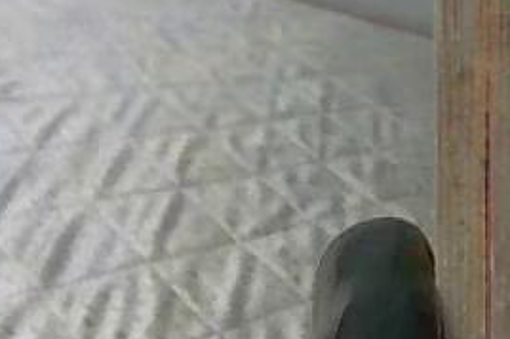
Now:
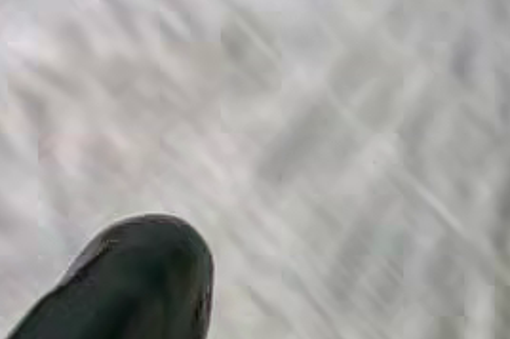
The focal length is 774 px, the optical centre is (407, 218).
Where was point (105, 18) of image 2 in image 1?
out of view
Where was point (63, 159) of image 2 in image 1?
out of view
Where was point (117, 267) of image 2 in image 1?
on the gripper
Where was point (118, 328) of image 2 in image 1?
on the gripper
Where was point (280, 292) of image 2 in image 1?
out of view
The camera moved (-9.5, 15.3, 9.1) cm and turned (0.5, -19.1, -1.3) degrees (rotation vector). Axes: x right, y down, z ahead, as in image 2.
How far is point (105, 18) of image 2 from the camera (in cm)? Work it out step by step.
Match in image 1: out of view, so can't triangulate
Depth by eye ≈ 60.2 cm
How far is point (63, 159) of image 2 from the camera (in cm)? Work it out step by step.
Match in image 1: out of view, so can't triangulate
Depth by eye ≈ 44.1 cm
